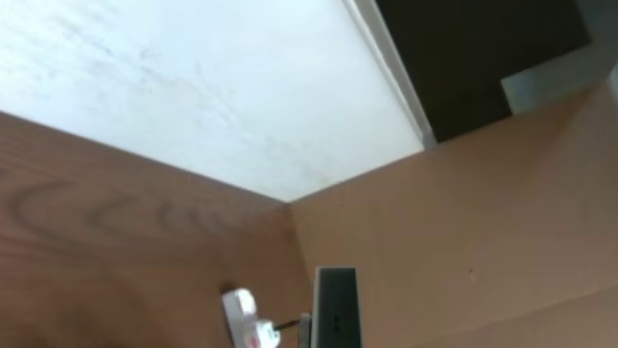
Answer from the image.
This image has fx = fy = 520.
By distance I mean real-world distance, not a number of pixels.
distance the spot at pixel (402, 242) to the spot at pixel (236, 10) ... 78 cm.
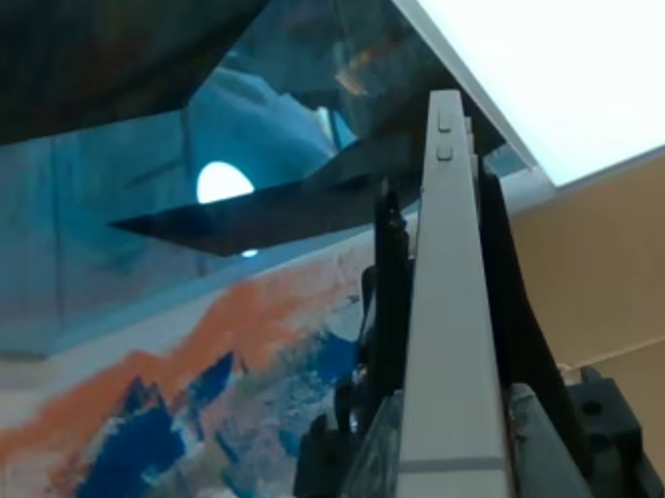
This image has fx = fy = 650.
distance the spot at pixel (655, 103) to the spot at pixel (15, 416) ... 106 cm.
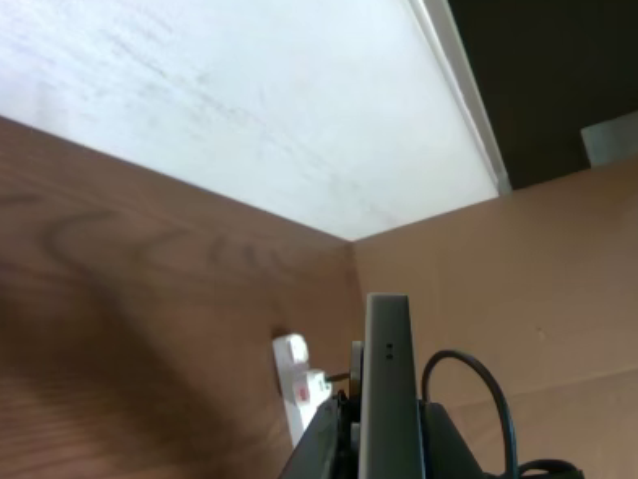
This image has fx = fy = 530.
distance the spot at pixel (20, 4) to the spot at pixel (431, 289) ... 92 cm.
